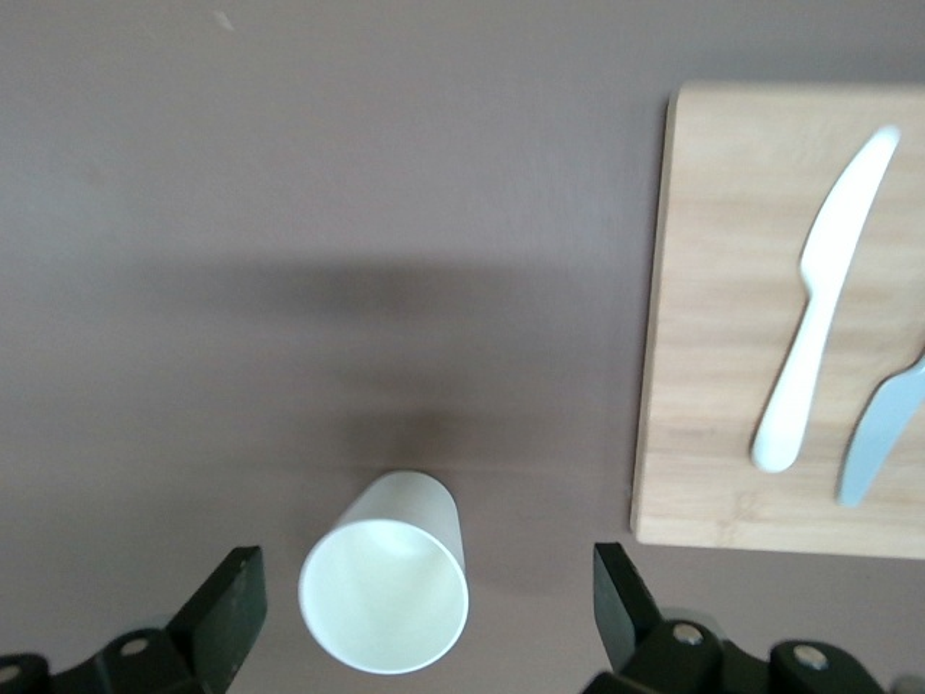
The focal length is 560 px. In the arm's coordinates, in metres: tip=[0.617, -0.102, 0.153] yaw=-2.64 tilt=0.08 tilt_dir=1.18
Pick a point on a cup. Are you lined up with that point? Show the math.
Cup: pixel (396, 618)
Where the gripper would land: (460, 412)
Error right in the image: about -0.029 m
Error up in the image: about -0.091 m
Image right, in the arm's axes = (cos(yaw), sin(yaw)) = (cos(-2.64), sin(-2.64)) = (-0.877, -0.481)
Image up, in the arm's axes = (-sin(yaw), cos(yaw)) = (0.481, -0.877)
Move = error right * image right + error up * image up = -0.029 * (-0.877, -0.481) + (-0.091) * (0.481, -0.877) = (-0.018, 0.094) m
New position = tip + move = (0.617, -0.102) + (-0.018, 0.094) = (0.599, -0.008) m
Length of the move = sqrt((-0.018)^2 + 0.094^2) = 0.096 m
Lined up (within 0.02 m)? 0.096 >= 0.02, so no
